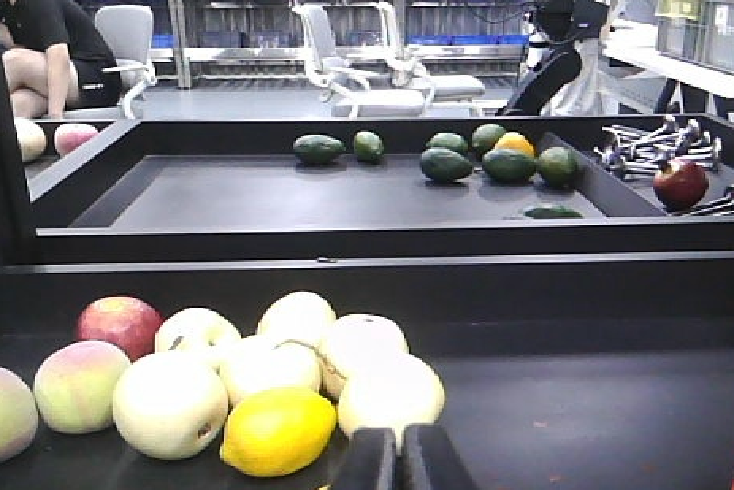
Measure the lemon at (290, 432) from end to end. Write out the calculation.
Actual size: about 8.1 cm
Opposite edges: (224, 432), (332, 432)
Apparent size = 332 - 224 = 108 px
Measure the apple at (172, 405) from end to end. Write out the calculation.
Actual size: about 8.6 cm
Opposite edges: (113, 405), (229, 405)
Apparent size = 229 - 113 = 116 px
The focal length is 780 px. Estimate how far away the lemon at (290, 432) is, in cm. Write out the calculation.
Depth = focal length * actual size / apparent size = 780 * 8.1 / 108 = 58.5 cm
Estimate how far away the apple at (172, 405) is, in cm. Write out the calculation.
Depth = focal length * actual size / apparent size = 780 * 8.6 / 116 = 57.8 cm
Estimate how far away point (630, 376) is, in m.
0.744
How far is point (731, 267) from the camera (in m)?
0.842
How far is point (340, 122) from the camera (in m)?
1.582
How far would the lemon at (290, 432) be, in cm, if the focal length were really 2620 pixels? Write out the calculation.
Depth = focal length * actual size / apparent size = 2620 * 8.1 / 108 = 196.5 cm
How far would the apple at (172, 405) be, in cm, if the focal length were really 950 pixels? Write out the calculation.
Depth = focal length * actual size / apparent size = 950 * 8.6 / 116 = 70.4 cm
